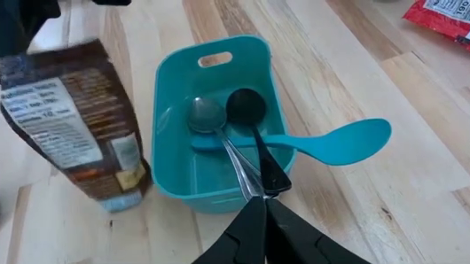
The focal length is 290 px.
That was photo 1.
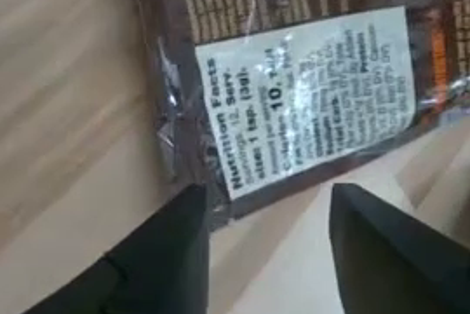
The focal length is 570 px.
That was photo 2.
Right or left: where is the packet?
Right
